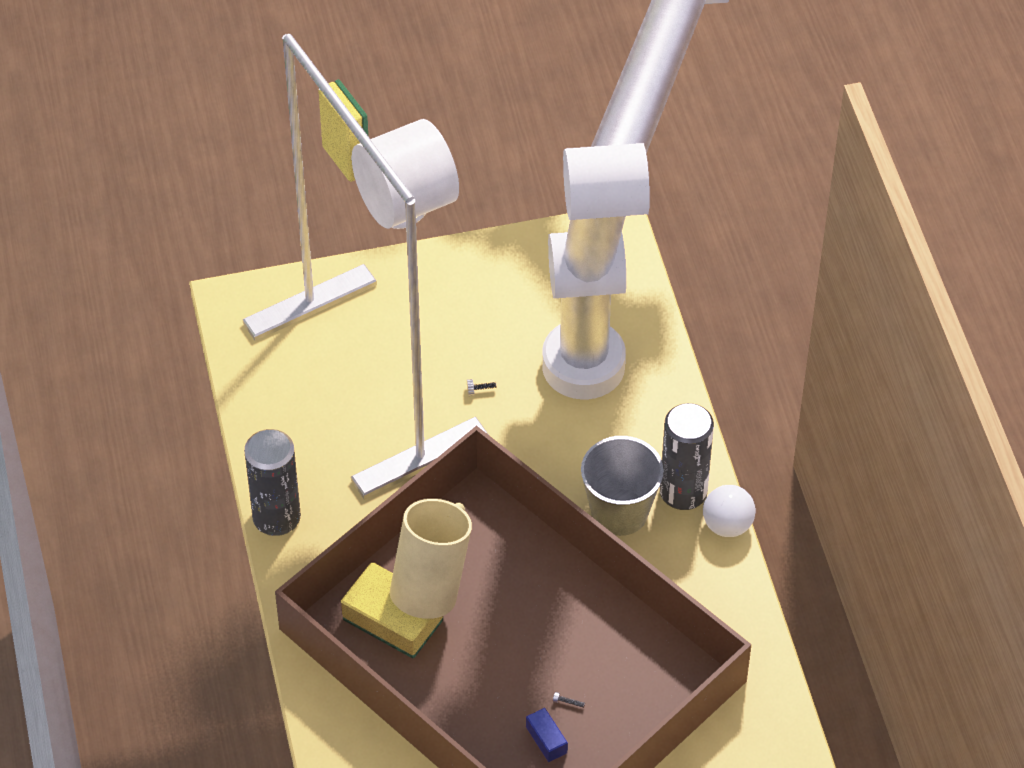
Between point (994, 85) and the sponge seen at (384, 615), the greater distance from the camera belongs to point (994, 85).
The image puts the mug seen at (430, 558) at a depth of 10.1 feet.
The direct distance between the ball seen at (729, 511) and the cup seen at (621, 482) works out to 0.4 feet.
